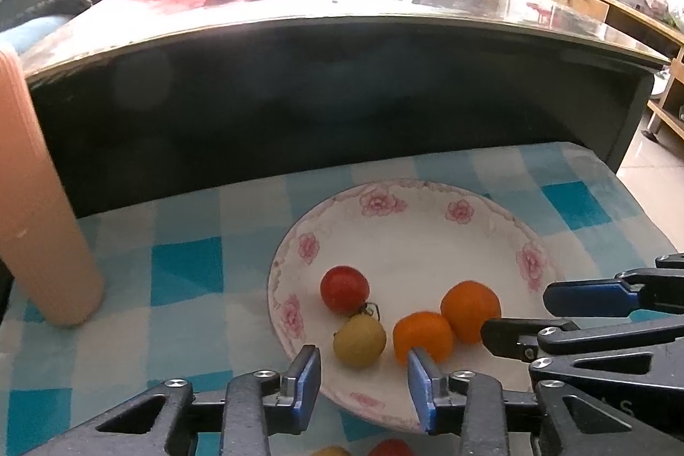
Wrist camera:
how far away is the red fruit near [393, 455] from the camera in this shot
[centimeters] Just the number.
17.7

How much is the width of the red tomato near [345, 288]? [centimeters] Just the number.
2.9

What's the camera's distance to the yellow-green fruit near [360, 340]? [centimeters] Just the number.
21.0

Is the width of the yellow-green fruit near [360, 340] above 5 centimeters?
No.

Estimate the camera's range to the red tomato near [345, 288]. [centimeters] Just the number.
23.1

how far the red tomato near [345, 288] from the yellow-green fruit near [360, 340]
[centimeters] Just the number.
3.4

